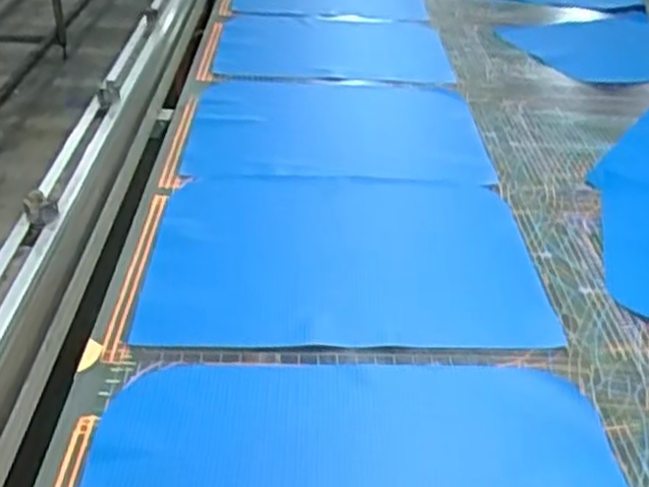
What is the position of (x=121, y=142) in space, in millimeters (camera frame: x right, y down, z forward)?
(-351, -174, 1293)

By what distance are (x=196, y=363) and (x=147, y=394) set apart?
0.06 metres

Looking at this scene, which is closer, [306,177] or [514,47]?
[306,177]

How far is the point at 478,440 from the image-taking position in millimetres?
662

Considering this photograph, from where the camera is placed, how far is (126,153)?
1.24 meters

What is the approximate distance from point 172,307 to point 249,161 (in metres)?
0.34

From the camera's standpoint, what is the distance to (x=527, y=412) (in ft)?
2.25

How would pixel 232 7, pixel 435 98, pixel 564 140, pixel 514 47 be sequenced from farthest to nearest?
1. pixel 232 7
2. pixel 514 47
3. pixel 435 98
4. pixel 564 140

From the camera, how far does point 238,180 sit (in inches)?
40.77

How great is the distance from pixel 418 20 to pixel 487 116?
1.878ft

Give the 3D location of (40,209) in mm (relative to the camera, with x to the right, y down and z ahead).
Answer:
(-332, -40, 880)

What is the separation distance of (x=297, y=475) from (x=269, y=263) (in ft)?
0.97

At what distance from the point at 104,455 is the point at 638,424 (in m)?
0.48

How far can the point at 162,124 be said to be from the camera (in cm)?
133.1

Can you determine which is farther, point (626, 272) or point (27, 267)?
point (626, 272)

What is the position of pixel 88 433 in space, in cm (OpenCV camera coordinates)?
(-20.6, 16.7, 65.8)

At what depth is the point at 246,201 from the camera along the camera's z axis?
0.99 meters

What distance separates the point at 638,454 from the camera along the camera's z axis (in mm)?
644

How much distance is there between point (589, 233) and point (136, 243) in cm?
58.2

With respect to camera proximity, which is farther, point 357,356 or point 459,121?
point 459,121

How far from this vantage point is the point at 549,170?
41.22 inches

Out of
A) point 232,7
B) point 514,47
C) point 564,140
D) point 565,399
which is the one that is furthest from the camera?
point 232,7

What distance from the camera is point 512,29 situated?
159.7 cm
